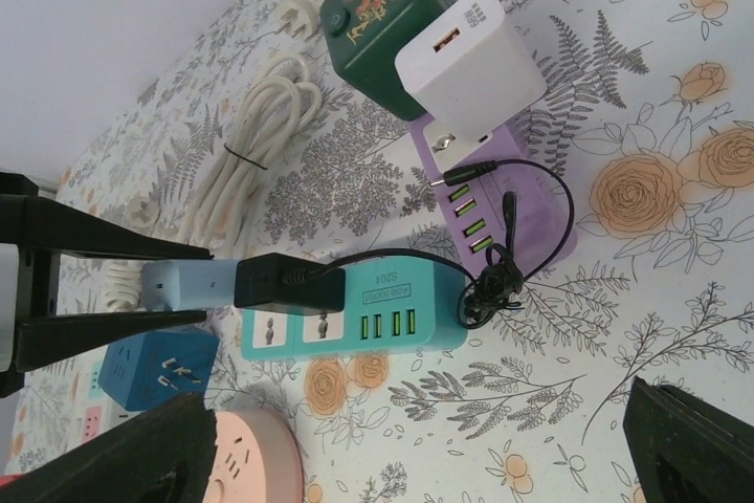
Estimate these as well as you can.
Which way and how far, horizontally and vertically, to line the fingers up with the white plug at pixel <471, 78>? Report lengths in meters.
=> Right: 0.016 meters, up: 0.058 meters.
From the tips of the fingers, how far forward along the approach axis is the white plug at pixel <471, 78>? Report lengths in meters.
=> Approx. 0.133 meters.
How far are the gripper fingertips from the teal power strip at pixel <403, 288>? Report lengths in meters.
=> Approx. 0.140 meters.
